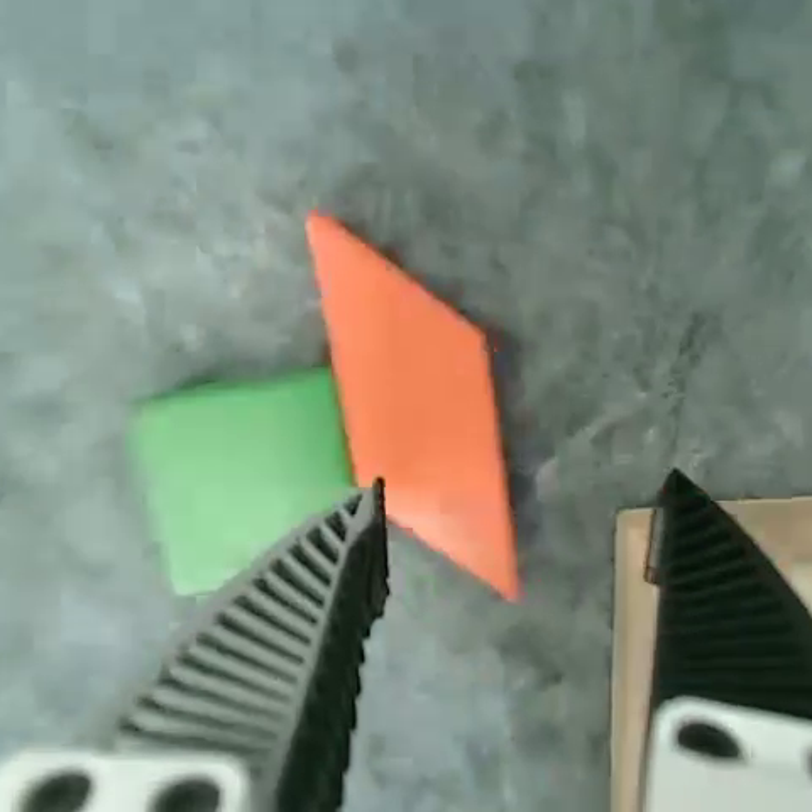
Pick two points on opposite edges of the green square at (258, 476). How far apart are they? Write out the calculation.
Physical size ~ 3.6 cm
Edges: (146, 504), (345, 455)
Size in the image = sqrt((345 - 146)**2 + (504 - 455)**2) = 205 px
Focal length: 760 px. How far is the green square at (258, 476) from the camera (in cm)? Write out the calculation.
Depth = focal length * physical size / size in the image = 760 * 3.6 / 205 = 13.3 cm
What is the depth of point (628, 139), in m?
0.130
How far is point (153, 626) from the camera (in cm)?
14.8
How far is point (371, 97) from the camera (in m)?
0.127
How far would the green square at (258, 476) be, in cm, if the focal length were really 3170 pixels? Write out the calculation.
Depth = focal length * physical size / size in the image = 3170 * 3.6 / 205 = 55.7 cm
